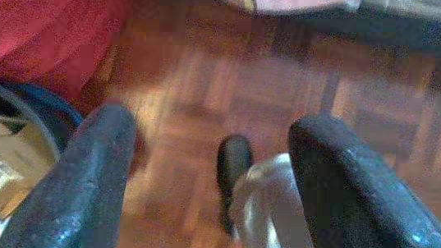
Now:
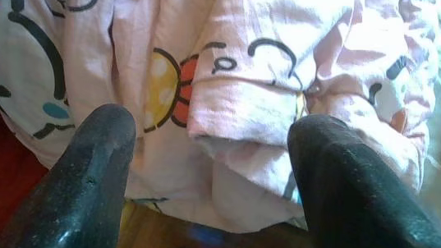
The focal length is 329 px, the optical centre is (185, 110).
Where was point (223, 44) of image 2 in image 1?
out of view
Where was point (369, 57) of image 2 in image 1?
out of view
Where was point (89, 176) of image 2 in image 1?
on the gripper
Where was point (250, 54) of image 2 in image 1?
out of view
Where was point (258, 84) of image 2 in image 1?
out of view
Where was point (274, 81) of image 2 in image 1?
out of view
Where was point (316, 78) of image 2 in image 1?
out of view
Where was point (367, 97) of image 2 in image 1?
out of view
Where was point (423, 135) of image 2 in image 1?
out of view
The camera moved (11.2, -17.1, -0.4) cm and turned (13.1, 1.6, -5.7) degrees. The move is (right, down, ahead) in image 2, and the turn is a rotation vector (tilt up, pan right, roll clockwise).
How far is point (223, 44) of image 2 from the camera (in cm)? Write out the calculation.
In image 1: out of view, so can't triangulate
Depth by eye ≈ 20.4 cm
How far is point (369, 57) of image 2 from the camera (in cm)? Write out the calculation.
In image 1: out of view, so can't triangulate
Depth by eye ≈ 27.3 cm
